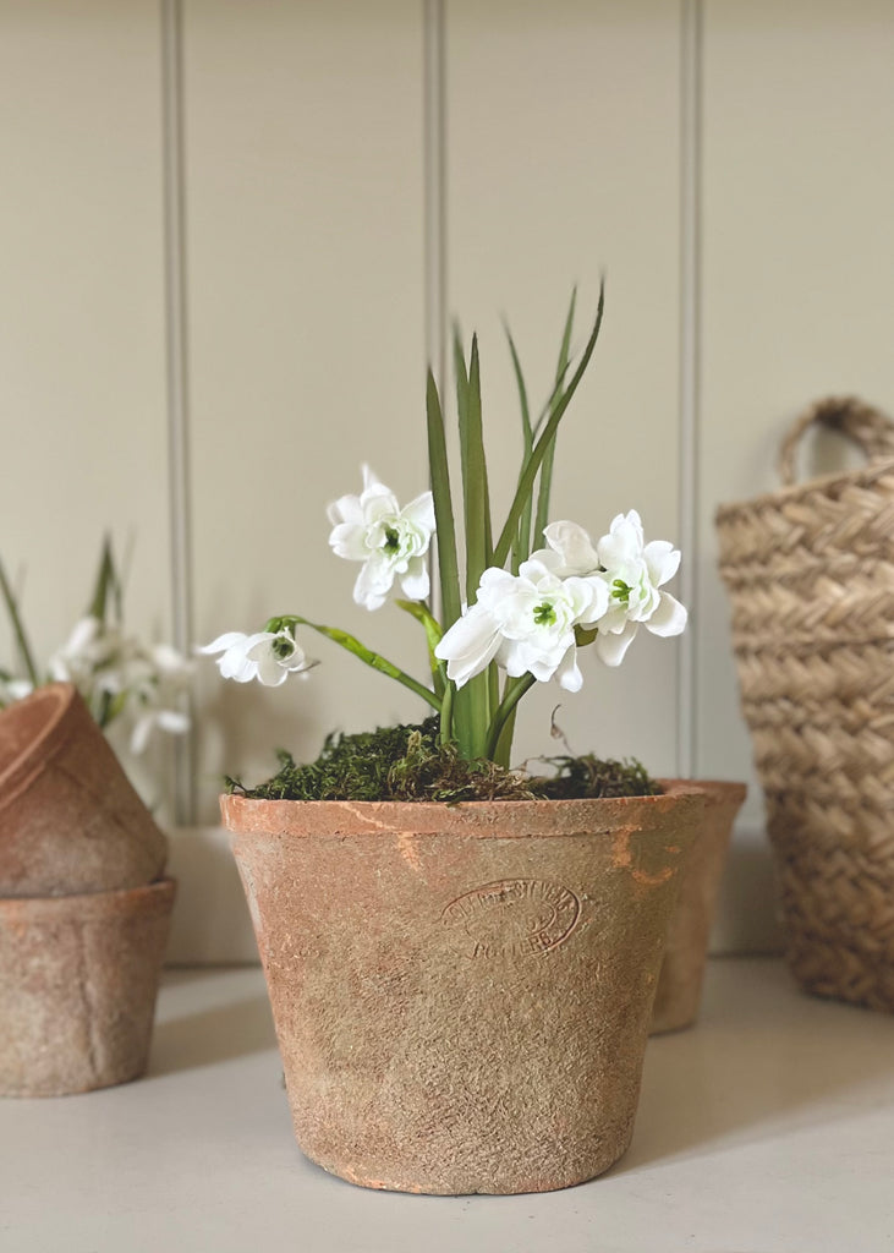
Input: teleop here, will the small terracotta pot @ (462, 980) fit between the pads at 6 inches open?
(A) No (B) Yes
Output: (B)
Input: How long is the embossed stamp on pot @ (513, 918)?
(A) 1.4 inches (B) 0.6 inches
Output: (A)
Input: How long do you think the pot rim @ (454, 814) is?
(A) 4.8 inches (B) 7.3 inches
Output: (A)
